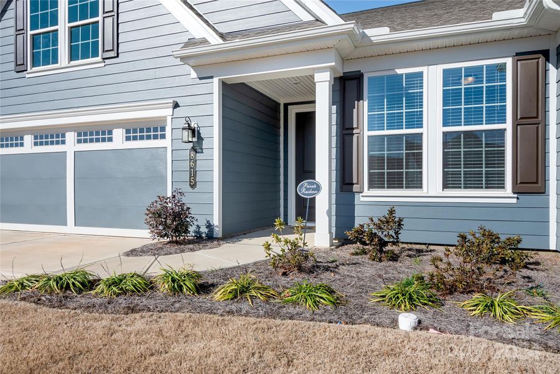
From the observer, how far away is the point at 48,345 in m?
2.45

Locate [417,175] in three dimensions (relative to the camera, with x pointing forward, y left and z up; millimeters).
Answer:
(5699, -2150, 180)

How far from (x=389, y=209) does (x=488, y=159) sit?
5.37 ft

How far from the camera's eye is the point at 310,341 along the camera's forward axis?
98.0 inches

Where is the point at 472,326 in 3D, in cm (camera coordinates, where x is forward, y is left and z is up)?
(269, -142, -103)

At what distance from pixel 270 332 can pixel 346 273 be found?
67.4 inches

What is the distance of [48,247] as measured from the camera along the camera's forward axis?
5941mm

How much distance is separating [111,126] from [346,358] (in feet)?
21.5

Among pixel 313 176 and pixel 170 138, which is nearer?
pixel 170 138

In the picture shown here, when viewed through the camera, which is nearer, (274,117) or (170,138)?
(170,138)

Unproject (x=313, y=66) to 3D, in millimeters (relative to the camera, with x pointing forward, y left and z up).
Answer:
(5707, -530, 1881)

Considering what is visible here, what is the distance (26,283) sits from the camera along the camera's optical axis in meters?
3.68

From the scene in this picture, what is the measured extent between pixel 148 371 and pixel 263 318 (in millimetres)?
994

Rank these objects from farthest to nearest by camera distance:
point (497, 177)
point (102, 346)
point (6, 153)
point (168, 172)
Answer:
1. point (6, 153)
2. point (168, 172)
3. point (497, 177)
4. point (102, 346)

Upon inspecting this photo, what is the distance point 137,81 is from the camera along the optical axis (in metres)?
6.88

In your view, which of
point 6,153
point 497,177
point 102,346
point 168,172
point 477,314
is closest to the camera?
point 102,346

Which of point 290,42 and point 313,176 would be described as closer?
point 290,42

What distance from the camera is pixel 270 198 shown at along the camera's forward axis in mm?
8125

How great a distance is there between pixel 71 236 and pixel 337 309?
6144 millimetres

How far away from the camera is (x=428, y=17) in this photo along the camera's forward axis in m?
5.87

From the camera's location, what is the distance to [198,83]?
255 inches

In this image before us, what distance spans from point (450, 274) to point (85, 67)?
7411 mm

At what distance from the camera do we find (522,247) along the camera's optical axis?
5242 millimetres
